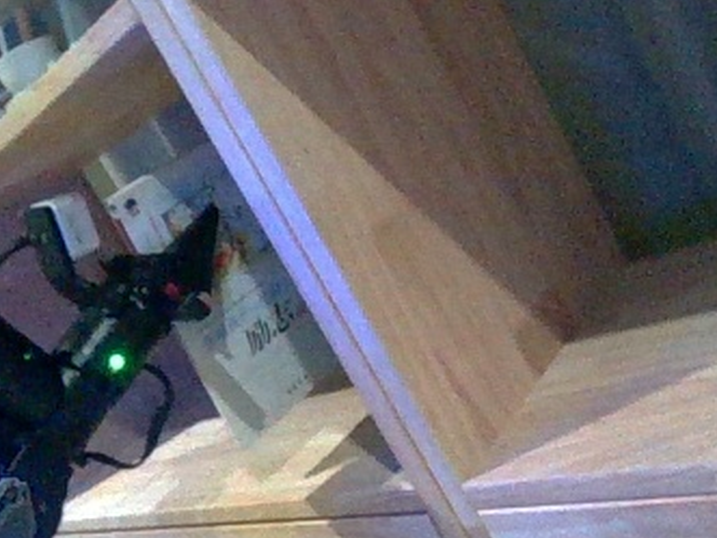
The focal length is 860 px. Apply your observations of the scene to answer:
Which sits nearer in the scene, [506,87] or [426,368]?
[426,368]

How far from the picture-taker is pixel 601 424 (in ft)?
1.617

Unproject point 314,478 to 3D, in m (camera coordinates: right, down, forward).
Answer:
(-0.033, 0.157, 0.634)

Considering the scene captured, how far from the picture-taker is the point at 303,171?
48.1 centimetres

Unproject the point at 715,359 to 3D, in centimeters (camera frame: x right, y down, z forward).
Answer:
(20.2, 5.2, 49.5)

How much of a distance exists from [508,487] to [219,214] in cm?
28.5

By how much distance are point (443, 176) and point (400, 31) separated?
100 mm

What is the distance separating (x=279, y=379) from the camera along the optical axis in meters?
0.691

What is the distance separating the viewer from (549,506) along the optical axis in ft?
1.559

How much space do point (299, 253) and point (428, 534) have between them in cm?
20.3

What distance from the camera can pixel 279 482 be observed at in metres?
0.667

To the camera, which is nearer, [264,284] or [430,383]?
[430,383]

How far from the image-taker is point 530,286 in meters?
0.613

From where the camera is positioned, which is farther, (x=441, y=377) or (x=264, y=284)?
(x=264, y=284)

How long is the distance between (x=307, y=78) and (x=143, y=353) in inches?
7.41

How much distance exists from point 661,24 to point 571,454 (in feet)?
1.323

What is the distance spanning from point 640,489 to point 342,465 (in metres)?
0.254

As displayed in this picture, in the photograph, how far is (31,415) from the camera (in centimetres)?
45.1

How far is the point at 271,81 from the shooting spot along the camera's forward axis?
18.92 inches

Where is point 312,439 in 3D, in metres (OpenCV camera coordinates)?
(-0.040, 0.144, 0.720)

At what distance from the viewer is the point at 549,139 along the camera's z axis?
0.685 metres
